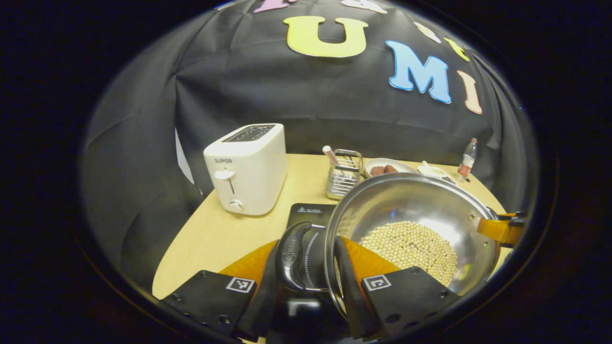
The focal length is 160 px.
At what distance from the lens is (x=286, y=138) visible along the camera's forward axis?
604 millimetres

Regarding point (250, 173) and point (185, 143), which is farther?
point (185, 143)

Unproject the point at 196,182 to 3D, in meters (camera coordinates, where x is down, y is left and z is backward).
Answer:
(0.052, 0.612, -0.699)

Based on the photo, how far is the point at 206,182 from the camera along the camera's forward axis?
711 millimetres

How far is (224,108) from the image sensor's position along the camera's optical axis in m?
0.515

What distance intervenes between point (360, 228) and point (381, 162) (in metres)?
0.429

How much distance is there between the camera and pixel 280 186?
416 mm

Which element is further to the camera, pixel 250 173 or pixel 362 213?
pixel 250 173

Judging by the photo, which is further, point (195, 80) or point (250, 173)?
point (195, 80)

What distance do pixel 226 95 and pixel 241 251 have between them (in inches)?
24.21

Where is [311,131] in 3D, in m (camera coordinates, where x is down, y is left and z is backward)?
(-0.191, -0.022, -0.583)

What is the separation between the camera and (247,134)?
34.4cm

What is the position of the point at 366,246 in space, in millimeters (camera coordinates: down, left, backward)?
(115, -85, -180)

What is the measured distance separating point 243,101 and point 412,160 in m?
0.808

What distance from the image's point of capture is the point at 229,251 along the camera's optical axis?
24.2 centimetres

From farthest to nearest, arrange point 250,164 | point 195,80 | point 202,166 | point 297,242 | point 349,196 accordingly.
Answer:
point 202,166 > point 195,80 > point 250,164 > point 349,196 > point 297,242

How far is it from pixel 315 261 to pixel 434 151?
0.792 metres

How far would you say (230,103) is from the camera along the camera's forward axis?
0.504m

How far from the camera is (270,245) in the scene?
123mm

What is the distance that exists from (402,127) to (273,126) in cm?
52.8

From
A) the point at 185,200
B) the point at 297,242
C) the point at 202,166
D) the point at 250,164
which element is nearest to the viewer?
the point at 297,242

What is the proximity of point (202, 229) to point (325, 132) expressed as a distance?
0.557 m

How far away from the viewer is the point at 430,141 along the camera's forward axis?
54.2 cm
